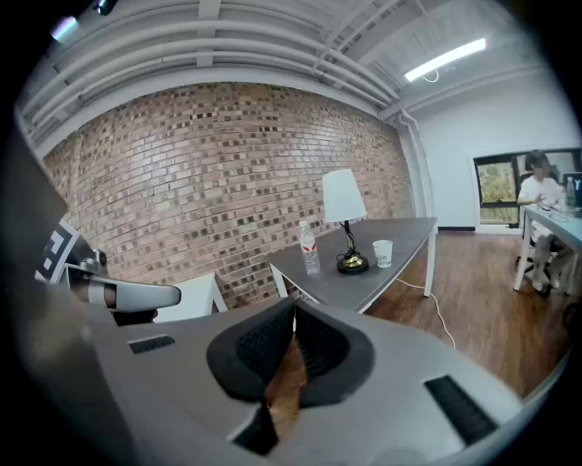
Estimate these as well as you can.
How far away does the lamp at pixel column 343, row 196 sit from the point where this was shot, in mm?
426 mm
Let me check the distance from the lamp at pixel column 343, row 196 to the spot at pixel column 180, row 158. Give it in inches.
42.3 in
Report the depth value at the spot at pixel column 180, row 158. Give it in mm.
738 mm
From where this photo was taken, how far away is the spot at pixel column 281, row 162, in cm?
106.6 cm
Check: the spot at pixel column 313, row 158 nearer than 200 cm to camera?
Yes
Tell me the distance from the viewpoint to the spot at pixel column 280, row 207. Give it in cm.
107.5 cm
